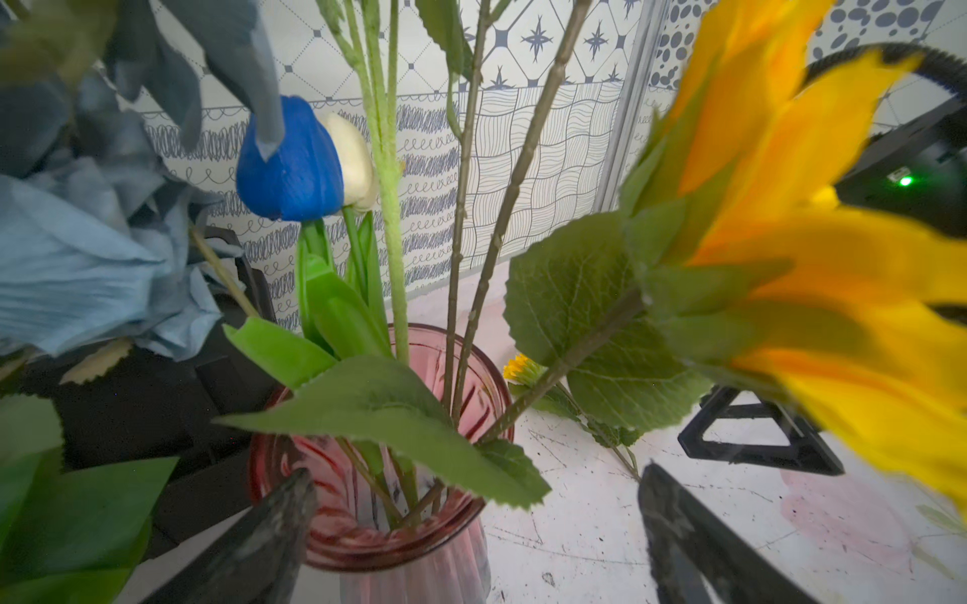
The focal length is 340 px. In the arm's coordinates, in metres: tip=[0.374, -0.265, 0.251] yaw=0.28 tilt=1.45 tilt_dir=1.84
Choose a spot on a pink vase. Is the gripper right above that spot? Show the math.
Pink vase: at (441, 571)
Going straight down, the gripper lands at: (476, 525)
Offset right in the image ≈ -0.015 m
Offset up in the image ≈ 0.015 m, ignoring height (the point only appears below the landing spot because of the viewpoint)
Image right, in the arm's axes = (cos(yaw), sin(yaw)) = (cos(0.28), sin(0.28)) = (0.961, 0.276)
Image up, in the arm's axes = (-sin(yaw), cos(yaw)) = (-0.276, 0.961)
Move = offset right * image right + offset up * image up = -0.015 * (0.961, 0.276) + 0.015 * (-0.276, 0.961) = (-0.019, 0.010) m
Target = tip + move = (0.374, -0.265) + (-0.019, 0.010) = (0.355, -0.255) m
Distance to move = sqrt((-0.019)^2 + 0.010^2) = 0.021 m
Lined up (within 0.02 m)? 0.021 >= 0.02, so no
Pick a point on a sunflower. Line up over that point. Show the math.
Sunflower: at (767, 229)
Going straight down, the gripper lands at: (476, 525)
Offset right in the image ≈ 0.037 m
Offset up in the image ≈ -0.009 m, ignoring height (the point only appears above the landing spot because of the viewpoint)
Image right, in the arm's axes = (cos(yaw), sin(yaw)) = (cos(0.28), sin(0.28)) = (0.961, 0.276)
Image up, in the arm's axes = (-sin(yaw), cos(yaw)) = (-0.276, 0.961)
Move = offset right * image right + offset up * image up = 0.037 * (0.961, 0.276) + (-0.009) * (-0.276, 0.961) = (0.038, 0.002) m
Target = tip + move = (0.374, -0.265) + (0.038, 0.002) = (0.412, -0.263) m
Distance to move = sqrt(0.038^2 + 0.002^2) = 0.038 m
Lined up to begin with (within 0.02 m)? 0.038 >= 0.02, so no
